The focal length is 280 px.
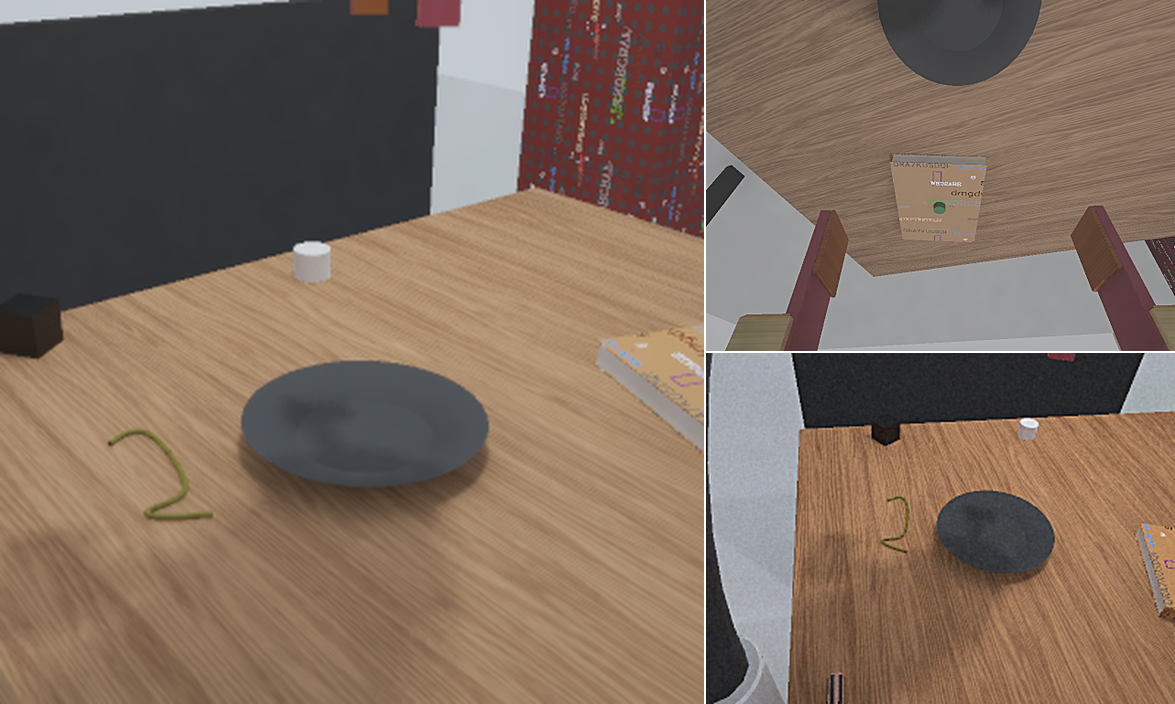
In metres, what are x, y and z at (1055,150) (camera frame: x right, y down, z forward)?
(0.174, -0.038, 0.425)

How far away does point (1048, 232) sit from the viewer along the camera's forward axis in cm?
57.6

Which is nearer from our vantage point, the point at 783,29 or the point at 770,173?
the point at 783,29

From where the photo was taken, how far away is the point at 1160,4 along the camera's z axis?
28.6 cm

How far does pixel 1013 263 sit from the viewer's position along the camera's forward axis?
2.508 metres

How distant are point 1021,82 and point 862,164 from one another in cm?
27.5

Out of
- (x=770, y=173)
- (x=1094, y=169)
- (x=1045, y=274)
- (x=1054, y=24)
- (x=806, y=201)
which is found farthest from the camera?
(x=1045, y=274)

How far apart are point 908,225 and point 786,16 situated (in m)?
0.377

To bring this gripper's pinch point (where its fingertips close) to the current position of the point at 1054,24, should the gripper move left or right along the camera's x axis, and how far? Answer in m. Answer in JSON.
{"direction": "right", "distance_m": 0.115}

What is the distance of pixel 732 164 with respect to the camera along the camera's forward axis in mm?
1797

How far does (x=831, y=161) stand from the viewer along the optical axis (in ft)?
1.518

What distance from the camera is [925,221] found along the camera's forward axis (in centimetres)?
53.4

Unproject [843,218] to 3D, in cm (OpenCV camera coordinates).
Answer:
(-19.9, 8.9, 57.6)

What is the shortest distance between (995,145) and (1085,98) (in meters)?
0.133

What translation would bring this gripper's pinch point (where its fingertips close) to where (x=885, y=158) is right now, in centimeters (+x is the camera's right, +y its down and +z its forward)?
(-9.7, -4.7, 33.6)

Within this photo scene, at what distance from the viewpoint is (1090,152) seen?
1.391ft

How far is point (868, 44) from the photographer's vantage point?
32.7 centimetres

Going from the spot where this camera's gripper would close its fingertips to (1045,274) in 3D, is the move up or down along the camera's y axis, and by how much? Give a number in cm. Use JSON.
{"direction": "down", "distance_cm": 91.5}

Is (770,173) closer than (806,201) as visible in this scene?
Yes

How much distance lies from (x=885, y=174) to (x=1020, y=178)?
0.230m

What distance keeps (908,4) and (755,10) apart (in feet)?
0.563

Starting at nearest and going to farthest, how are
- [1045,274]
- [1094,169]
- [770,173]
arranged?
[1094,169] < [770,173] < [1045,274]

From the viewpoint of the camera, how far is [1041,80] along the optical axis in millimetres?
349

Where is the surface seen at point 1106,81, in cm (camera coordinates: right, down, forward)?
(20.5, -11.6, 34.6)

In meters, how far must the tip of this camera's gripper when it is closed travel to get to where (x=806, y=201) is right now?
0.503

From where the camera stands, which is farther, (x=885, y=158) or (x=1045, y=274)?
(x=1045, y=274)

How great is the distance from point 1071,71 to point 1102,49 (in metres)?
0.037
